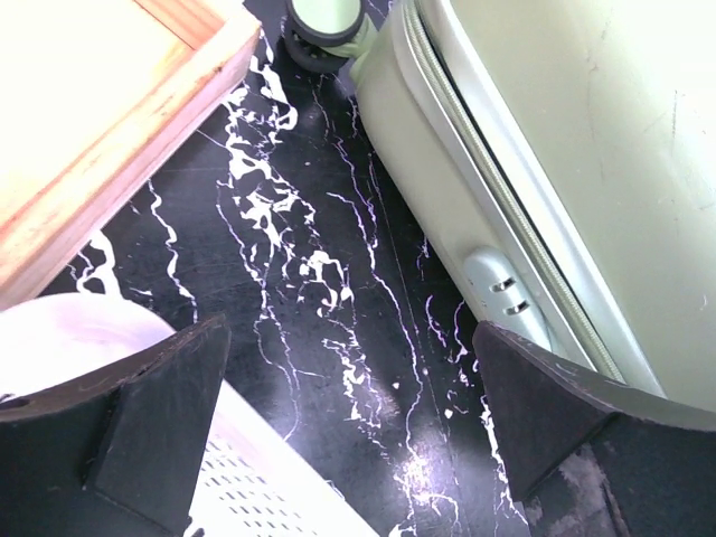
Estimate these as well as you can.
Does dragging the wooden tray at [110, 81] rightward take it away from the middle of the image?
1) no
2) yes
1)
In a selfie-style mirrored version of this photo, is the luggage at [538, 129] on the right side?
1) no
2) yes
1)
